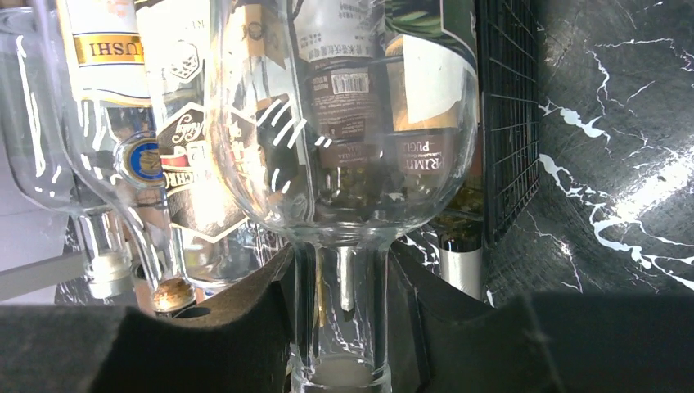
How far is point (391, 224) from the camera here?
103 millimetres

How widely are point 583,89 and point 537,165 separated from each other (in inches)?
2.20

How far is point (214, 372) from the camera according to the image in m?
0.053

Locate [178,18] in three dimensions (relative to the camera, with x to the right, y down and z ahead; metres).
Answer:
(-0.082, -0.088, 0.170)

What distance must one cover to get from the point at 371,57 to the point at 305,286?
0.073 m

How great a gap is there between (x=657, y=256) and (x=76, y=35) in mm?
375

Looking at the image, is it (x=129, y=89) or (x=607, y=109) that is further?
(x=607, y=109)

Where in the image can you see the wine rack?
(507, 123)

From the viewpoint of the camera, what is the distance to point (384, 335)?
12.0cm

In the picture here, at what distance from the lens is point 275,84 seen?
96 mm

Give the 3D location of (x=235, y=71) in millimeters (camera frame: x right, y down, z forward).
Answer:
(-32, -37, 100)

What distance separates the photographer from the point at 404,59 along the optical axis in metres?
0.097

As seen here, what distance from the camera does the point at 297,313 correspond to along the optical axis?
0.110 m

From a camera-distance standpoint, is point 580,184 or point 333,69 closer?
point 333,69

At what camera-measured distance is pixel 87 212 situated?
0.945 ft

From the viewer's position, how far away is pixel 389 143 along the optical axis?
0.097 meters

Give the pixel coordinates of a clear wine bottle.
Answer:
(344,164)
